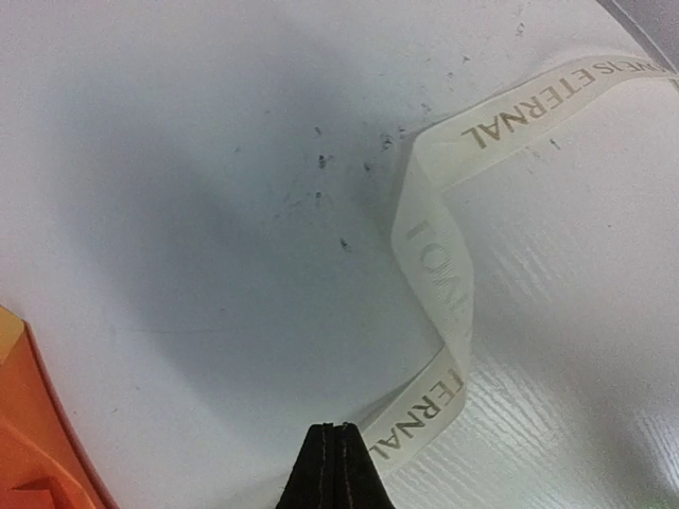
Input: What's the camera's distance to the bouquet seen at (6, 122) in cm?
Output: not visible
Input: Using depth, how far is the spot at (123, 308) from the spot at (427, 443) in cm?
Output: 15.5 cm
